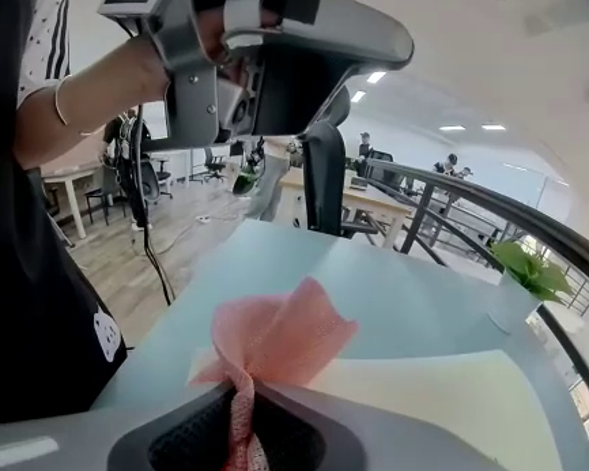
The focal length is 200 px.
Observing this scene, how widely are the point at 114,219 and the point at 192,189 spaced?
1.910m

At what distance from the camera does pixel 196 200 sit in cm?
324.7

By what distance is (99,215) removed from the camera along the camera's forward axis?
2.155m

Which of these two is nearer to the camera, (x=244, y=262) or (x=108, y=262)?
(x=244, y=262)

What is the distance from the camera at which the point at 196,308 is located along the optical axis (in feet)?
0.724

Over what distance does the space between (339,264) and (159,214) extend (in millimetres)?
2877

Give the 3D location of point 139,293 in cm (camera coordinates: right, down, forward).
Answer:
(-110.3, 38.5, 115.9)

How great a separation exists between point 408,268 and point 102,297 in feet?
5.689

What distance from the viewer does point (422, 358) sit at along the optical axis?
0.228 meters

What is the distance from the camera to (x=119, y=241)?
1.681 meters

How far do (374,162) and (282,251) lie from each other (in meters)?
2.361

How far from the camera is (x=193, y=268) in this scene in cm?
158.9

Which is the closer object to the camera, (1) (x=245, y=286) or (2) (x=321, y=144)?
(1) (x=245, y=286)

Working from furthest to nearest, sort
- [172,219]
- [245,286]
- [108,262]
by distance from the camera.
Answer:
[172,219], [108,262], [245,286]

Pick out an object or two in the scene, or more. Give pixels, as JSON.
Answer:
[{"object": "pink cloth", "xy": [275, 330]}]

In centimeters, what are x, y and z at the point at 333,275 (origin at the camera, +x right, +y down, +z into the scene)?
(7.1, 6.9, 36.3)

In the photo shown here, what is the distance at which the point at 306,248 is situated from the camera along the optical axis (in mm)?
440

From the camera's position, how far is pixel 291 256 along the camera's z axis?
393 mm
